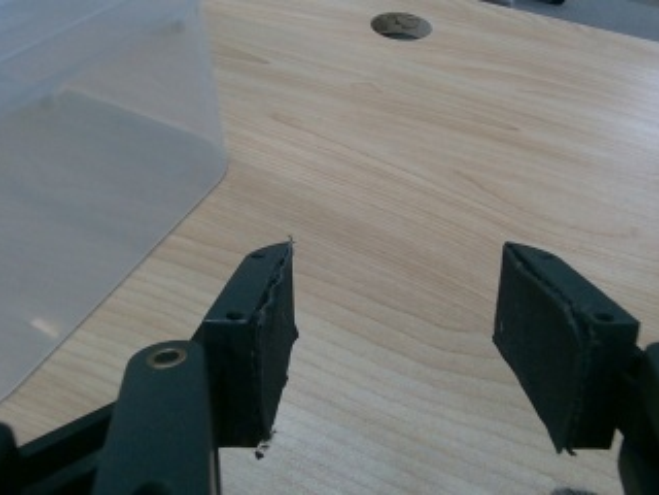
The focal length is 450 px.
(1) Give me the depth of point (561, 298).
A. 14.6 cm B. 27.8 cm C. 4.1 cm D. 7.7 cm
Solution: D.
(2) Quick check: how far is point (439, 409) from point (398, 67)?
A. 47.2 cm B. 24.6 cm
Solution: B.
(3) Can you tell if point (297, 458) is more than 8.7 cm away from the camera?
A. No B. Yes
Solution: B.
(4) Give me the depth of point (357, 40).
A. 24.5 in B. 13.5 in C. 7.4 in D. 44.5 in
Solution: B.
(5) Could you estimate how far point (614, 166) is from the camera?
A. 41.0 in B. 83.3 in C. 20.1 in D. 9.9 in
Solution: D.
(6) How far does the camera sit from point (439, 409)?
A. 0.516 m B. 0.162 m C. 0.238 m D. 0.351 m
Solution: B.
